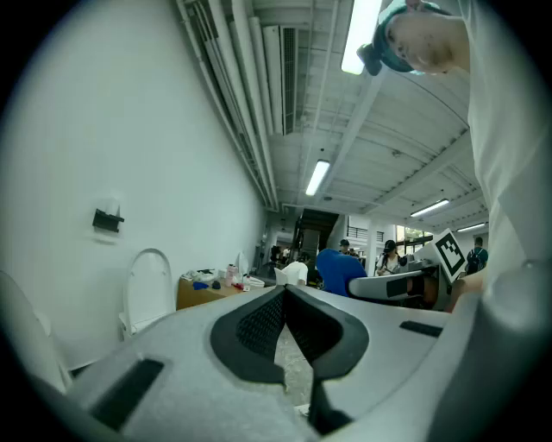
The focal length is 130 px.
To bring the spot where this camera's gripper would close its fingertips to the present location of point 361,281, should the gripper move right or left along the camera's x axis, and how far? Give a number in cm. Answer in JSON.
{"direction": "right", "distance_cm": 10.1}

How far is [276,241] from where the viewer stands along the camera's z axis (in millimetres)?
4327

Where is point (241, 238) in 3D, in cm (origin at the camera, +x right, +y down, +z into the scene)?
(-78.6, 37.0, 266.6)

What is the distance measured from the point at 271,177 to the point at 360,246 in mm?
3534

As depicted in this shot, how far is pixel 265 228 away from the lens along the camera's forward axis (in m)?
4.34

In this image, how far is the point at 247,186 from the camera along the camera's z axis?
8.470 ft

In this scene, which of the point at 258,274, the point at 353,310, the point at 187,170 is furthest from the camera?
the point at 258,274

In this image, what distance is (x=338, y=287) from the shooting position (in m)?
0.17

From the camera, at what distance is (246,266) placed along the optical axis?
267.2cm

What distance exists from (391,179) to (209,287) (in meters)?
3.60

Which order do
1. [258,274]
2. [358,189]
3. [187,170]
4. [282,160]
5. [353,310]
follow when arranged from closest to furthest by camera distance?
[353,310] < [187,170] < [282,160] < [358,189] < [258,274]

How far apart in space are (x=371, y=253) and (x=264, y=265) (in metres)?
3.37

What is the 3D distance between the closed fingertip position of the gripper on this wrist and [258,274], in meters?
3.80

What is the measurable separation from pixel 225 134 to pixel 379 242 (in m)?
4.99

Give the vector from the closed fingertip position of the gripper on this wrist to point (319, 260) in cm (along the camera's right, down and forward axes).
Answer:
(6.6, 1.7, 11.4)

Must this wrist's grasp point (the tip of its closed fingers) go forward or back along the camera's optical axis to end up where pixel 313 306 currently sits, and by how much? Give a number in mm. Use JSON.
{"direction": "back", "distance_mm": 35}

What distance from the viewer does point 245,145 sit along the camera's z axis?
1.87 m

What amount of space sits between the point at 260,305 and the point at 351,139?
2012 millimetres

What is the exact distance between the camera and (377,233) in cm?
374.2

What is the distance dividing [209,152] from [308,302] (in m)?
1.65

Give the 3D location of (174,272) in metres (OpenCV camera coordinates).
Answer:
(-1.016, 0.503, 1.032)

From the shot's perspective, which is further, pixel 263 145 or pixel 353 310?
pixel 263 145

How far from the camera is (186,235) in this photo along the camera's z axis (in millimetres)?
1176

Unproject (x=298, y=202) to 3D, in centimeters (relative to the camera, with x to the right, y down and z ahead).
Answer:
(62.5, -57.4, 395.2)

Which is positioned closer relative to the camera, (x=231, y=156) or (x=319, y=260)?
(x=319, y=260)

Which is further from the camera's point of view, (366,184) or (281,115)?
(366,184)

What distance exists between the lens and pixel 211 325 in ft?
0.17
